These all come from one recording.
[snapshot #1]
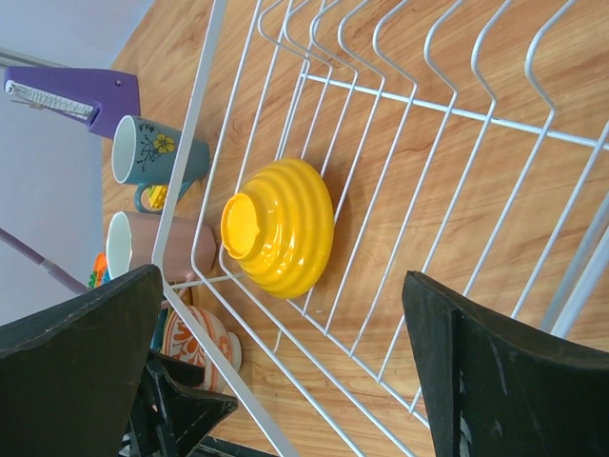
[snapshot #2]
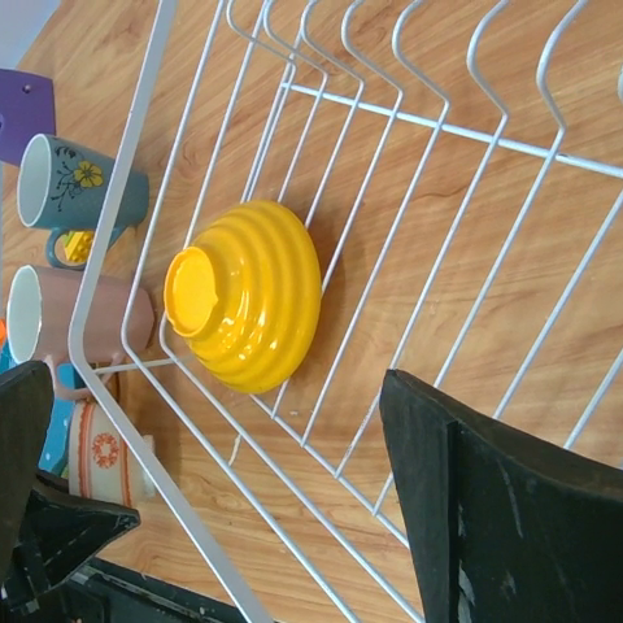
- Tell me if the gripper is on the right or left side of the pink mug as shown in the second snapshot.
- right
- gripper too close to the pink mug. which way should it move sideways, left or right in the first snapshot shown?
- right
